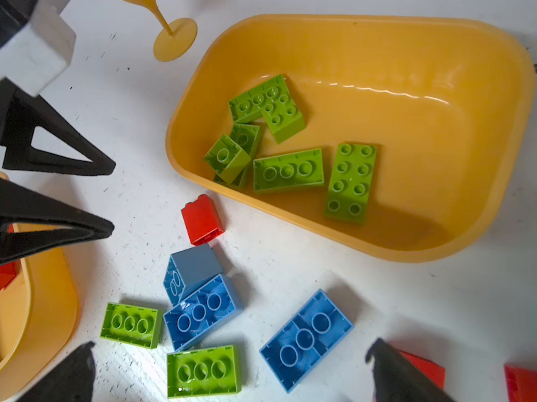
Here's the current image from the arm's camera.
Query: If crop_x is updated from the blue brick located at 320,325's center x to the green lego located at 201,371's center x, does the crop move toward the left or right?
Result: left
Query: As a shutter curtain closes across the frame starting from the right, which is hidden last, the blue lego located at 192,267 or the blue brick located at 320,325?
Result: the blue lego
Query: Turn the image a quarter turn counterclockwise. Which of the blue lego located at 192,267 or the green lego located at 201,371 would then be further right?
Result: the green lego
